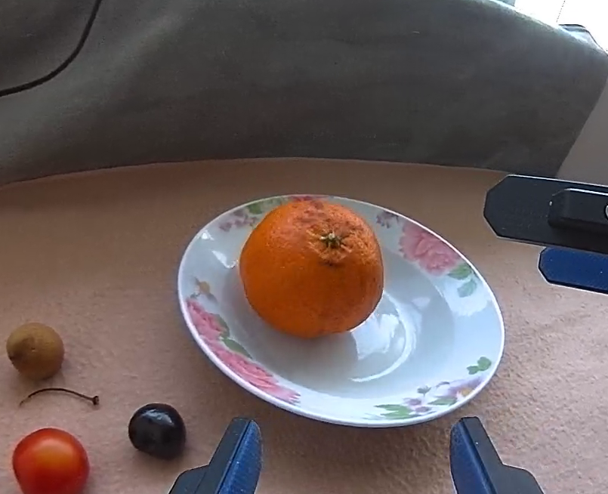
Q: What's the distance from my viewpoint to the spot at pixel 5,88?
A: Looks like 25.8 centimeters.
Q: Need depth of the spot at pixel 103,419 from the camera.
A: The camera is 18.9 centimeters from the spot at pixel 103,419.
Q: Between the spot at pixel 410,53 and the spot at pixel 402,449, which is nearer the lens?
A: Closer: the spot at pixel 402,449
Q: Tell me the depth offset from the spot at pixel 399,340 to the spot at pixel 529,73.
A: The gap is 13.8 centimeters.
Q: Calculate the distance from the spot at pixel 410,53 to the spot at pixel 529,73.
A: My estimate is 13.9 centimeters.
